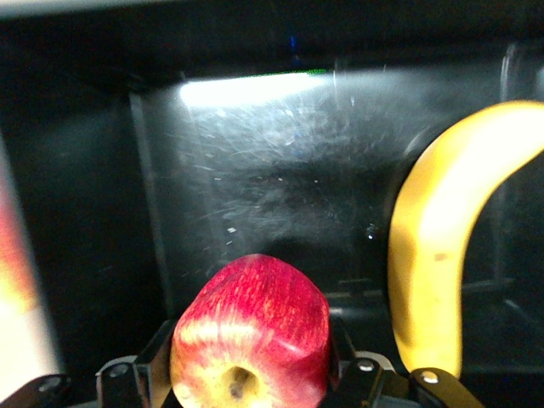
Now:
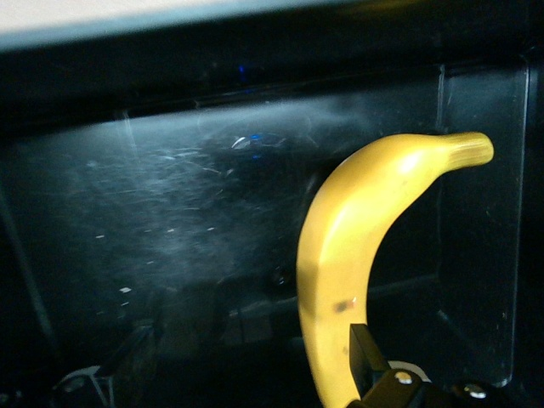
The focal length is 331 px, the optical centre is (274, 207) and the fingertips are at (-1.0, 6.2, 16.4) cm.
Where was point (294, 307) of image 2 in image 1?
[381, 261]
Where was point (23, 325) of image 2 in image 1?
[146, 249]
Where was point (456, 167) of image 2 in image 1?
out of view
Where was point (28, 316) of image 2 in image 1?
[150, 245]
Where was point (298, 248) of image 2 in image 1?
[397, 204]
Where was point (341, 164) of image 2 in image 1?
[451, 127]
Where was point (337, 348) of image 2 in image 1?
[429, 297]
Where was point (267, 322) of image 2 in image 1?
[352, 275]
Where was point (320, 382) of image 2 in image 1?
[403, 329]
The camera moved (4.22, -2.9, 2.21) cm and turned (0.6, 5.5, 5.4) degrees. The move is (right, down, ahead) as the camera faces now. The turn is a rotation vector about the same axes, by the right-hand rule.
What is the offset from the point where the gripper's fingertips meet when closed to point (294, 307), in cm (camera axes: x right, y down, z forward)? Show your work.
In image 1: (381, 261)
Lens distortion: small
Corrected for the turn = (381, 261) rotated by (-0.6, -5.5, -5.4) degrees = (352, 254)
Parallax in x = 352 − 294 = 58 px
Pixels from centre = 352 − 274 = 78 px
Depth = (focal length × move right − pixels from centre × move ahead) ÷ parallax = (331 × 4.22 − 78 × 2.21) ÷ 58 = (1396.82 − 172.38) ÷ 58 = 1224.44 ÷ 58 = 21.1 cm
Right of the camera = (x − centre x) × depth ÷ focal length = (294 − 274) × 21.1 ÷ 331 = 1.3 cm
Down from the camera = (y − centre y) × depth ÷ focal length = (307 − 207) × 21.1 ÷ 331 = 6.4 cm
From the fingertips = (right, down, depth) − fingertips = (1.3, 6.4, 21.1) − (-1.0, 6.2, 16.4) = (2.3, 0.2, 4.7) cm
Would closing now pinch that exact spot? no
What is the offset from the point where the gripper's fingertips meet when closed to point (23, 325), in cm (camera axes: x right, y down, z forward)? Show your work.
In image 1: (146, 249)
Lens distortion: small
Corrected for the turn = (146, 249) rotated by (-0.6, -5.5, -5.4) degrees = (113, 268)
Parallax in x = 113 − 23 = 90 px
Pixels from centre = 113 − 274 = -161 px
Depth = (focal length × move right − pixels from centre × move ahead) ÷ parallax = (331 × 4.22 − (-161) × 2.21) ÷ 90 = (1396.82 − (-355.81)) ÷ 90 = 1752.63 ÷ 90 = 19.5 cm
Right of the camera ≈ -15.0 cm
Down from the camera ≈ 7.0 cm
From the fingertips = (right, down, depth) − fingertips = (-15.0, 7.0, 19.5) − (-1.0, 6.2, 16.4) = (-14.0, 0.8, 3.1) cm
Would closing now pinch that exact spot? no
